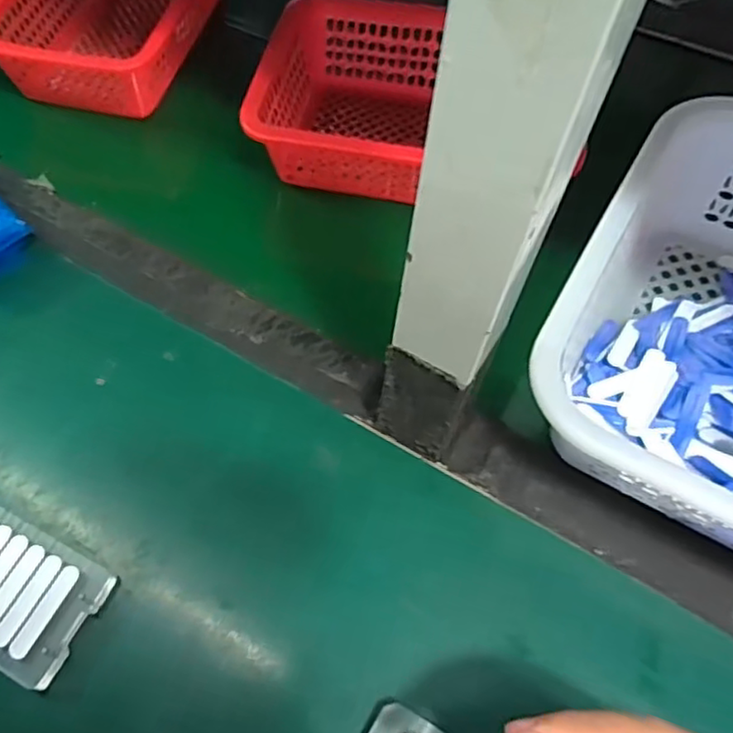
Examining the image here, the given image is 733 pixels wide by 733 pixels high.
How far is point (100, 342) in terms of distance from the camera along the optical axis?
1.362 ft

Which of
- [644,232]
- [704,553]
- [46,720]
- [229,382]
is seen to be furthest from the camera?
[644,232]

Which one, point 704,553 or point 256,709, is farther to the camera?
point 704,553

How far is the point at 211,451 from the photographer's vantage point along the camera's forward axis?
0.38 m

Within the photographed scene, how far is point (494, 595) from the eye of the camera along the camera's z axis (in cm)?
34.7

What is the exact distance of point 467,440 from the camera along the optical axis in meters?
0.38

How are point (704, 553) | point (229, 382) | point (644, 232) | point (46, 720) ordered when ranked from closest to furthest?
point (46, 720) → point (704, 553) → point (229, 382) → point (644, 232)

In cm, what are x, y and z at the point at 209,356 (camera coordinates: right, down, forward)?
(-10.1, -0.5, 41.1)

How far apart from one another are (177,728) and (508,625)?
177 millimetres

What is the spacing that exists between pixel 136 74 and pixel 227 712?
0.45 metres

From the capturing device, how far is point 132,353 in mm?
411

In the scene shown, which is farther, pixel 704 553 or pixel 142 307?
pixel 142 307

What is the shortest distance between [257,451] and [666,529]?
229 mm

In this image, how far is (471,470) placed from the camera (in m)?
0.38

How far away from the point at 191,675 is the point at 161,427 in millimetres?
144

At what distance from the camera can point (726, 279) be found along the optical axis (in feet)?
1.50

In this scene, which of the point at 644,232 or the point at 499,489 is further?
the point at 644,232

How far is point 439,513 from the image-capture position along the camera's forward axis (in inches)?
14.66

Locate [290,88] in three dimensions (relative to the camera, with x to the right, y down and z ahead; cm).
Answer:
(-5.9, -20.9, 50.5)

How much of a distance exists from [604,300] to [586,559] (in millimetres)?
177

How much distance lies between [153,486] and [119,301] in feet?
0.45

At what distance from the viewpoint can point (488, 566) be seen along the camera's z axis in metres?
0.35

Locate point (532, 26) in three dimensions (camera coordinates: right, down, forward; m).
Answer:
(0.039, -0.082, 0.168)
